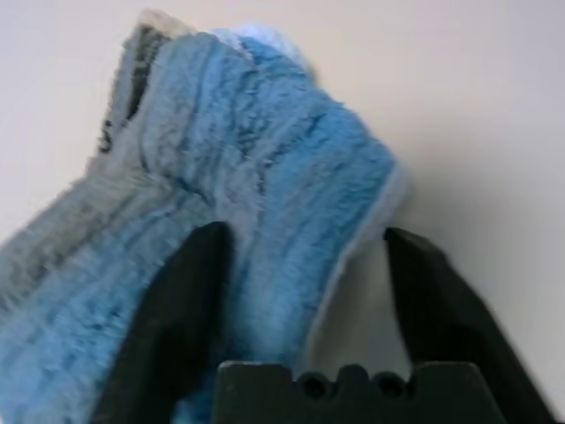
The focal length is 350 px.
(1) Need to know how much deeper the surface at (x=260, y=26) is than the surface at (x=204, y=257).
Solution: 6.4 centimeters
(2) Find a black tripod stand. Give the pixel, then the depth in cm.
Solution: Not visible
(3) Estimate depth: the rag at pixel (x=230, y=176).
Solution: 12.1 centimeters
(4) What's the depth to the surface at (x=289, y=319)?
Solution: 9.9 centimeters
